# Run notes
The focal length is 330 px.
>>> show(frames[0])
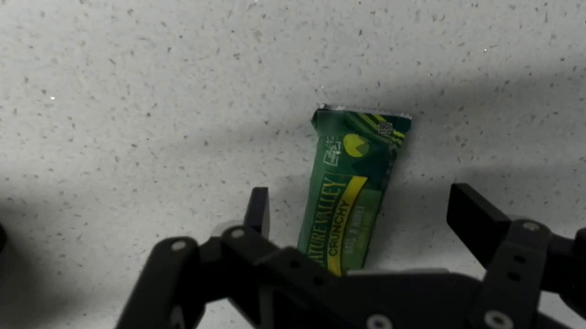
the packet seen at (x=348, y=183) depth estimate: 0.180 metres
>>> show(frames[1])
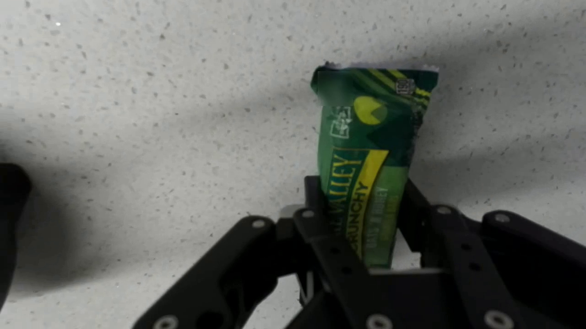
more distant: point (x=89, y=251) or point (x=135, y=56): Point (x=89, y=251)
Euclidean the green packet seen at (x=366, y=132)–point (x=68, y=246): 0.206 metres
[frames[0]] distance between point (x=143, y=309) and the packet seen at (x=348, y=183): 0.121 metres
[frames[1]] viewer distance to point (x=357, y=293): 0.079 metres
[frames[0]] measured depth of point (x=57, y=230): 0.201 metres
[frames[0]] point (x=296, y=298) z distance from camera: 0.082 metres
